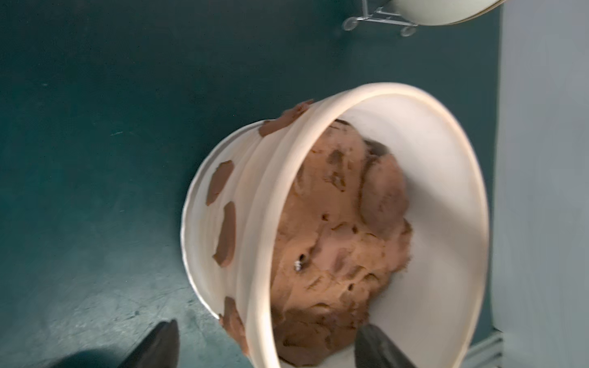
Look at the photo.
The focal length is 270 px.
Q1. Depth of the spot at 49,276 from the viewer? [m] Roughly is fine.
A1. Approximately 0.21 m.

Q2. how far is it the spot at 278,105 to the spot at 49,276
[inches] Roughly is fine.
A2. Approximately 10 in.

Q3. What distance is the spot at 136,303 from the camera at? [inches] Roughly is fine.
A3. Approximately 10 in.

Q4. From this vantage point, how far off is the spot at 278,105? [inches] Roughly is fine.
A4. Approximately 12 in.

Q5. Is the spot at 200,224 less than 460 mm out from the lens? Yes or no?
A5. Yes.

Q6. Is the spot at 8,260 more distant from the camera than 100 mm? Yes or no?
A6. Yes.

